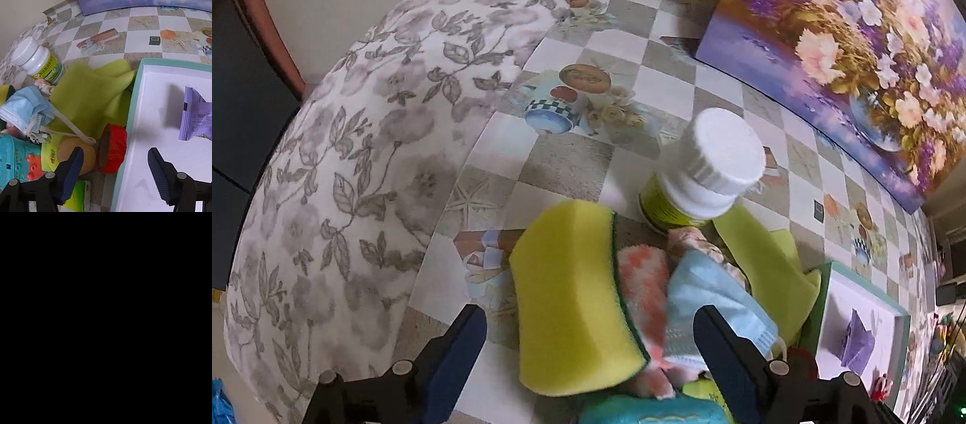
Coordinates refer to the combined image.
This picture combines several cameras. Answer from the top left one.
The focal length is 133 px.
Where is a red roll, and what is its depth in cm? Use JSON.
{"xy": [114, 145], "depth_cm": 12.8}
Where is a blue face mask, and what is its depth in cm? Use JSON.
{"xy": [25, 109], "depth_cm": 14.1}
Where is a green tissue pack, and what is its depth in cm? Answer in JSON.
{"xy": [80, 195], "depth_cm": 14.1}
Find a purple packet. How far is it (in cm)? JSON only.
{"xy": [209, 121], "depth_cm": 11.5}
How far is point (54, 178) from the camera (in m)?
0.070
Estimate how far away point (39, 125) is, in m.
0.138
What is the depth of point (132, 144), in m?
0.162
